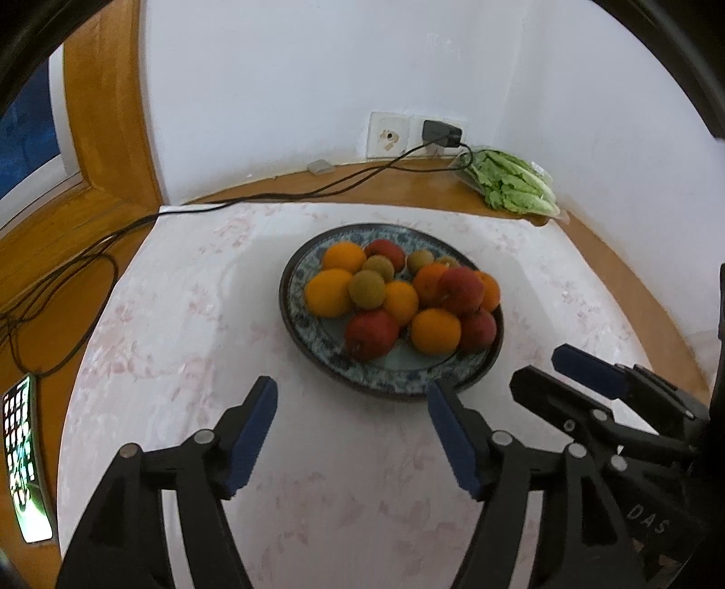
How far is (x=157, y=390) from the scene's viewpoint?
5.82 inches

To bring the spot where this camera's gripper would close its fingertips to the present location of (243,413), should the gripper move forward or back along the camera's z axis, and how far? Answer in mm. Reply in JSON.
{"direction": "back", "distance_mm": 45}

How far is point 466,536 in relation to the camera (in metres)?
0.111

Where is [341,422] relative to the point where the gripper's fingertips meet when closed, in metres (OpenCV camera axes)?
(-0.005, 0.032, 0.025)

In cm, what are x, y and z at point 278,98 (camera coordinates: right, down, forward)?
(-9.5, -28.2, 28.1)

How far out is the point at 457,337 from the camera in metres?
0.171

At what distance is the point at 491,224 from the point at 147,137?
0.458m

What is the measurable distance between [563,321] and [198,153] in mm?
473

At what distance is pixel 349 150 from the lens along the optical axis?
40.2 centimetres

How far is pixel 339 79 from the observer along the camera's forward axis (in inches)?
11.76

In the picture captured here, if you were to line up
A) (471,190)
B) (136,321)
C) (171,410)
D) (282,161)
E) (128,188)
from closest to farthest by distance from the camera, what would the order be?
(171,410)
(136,321)
(128,188)
(282,161)
(471,190)

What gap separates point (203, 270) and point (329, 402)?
0.162 m

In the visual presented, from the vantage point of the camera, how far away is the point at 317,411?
0.518 ft

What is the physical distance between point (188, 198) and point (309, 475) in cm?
36.4

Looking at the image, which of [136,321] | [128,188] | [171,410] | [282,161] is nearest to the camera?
[171,410]

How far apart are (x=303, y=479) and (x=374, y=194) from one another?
1.102 feet

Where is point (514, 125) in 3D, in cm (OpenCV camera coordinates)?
(40.6, -45.7, 48.1)

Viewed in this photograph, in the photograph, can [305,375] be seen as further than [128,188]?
No

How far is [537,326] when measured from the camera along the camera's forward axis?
8.70 inches

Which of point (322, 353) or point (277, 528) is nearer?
point (277, 528)

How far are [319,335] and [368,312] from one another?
0.038 m

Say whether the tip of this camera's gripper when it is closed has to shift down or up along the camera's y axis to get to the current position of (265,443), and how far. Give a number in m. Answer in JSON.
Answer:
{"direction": "down", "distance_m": 0.041}

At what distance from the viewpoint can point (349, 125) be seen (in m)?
0.367

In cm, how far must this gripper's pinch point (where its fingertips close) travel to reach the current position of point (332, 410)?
4.0

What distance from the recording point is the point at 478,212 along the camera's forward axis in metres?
0.360

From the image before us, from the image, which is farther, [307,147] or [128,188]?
[307,147]

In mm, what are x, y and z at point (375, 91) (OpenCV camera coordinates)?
(40, -346, 338)
